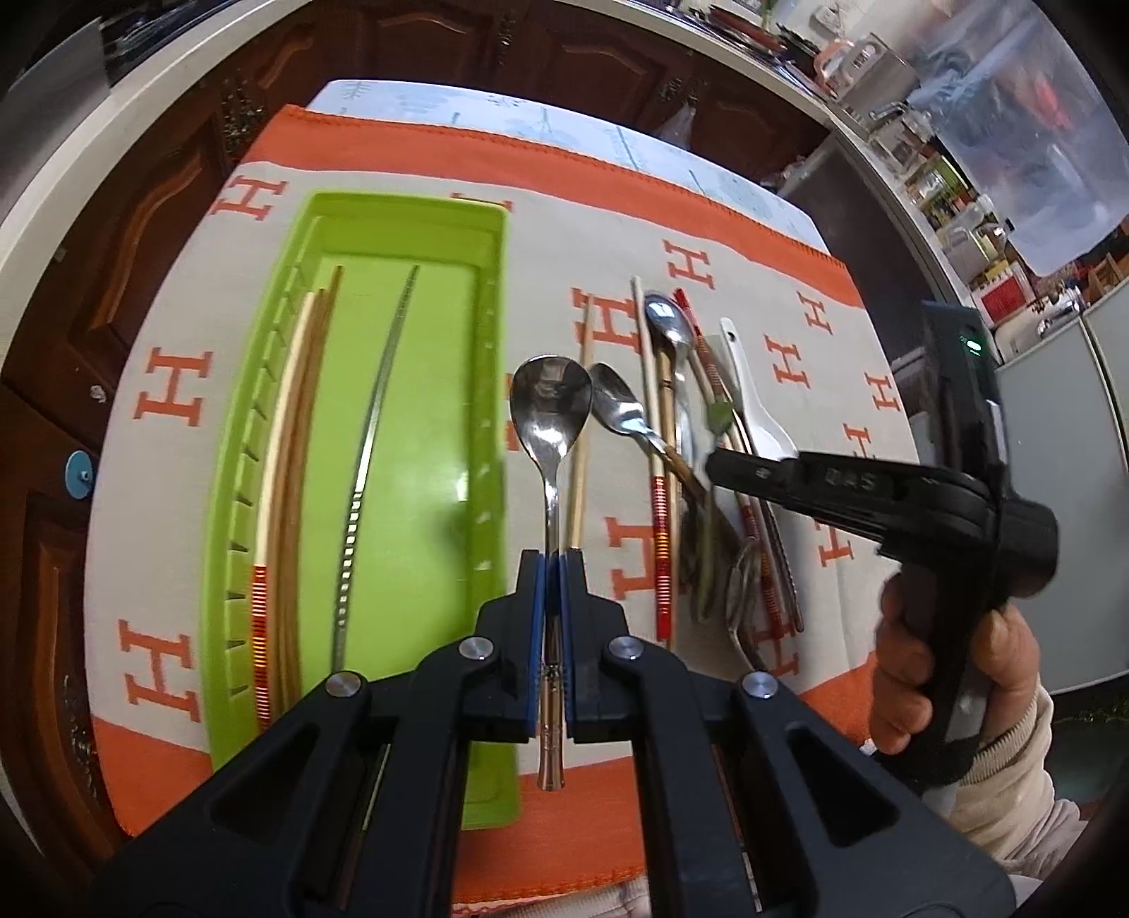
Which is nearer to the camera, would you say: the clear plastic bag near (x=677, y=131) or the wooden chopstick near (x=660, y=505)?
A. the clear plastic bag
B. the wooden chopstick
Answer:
B.
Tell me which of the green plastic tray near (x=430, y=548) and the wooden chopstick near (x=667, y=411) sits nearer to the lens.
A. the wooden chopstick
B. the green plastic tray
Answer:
B.
